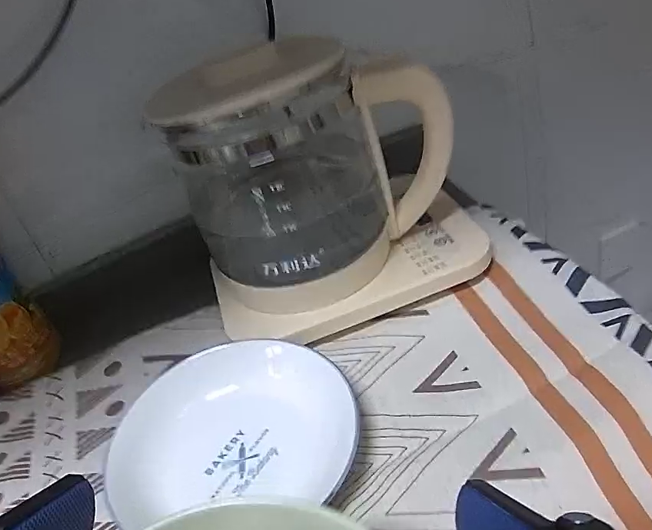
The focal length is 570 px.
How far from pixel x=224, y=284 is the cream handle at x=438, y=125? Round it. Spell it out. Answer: twenty-two centimetres
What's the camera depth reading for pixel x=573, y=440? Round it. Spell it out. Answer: thirty centimetres
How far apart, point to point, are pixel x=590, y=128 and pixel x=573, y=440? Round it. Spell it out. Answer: fifty-one centimetres
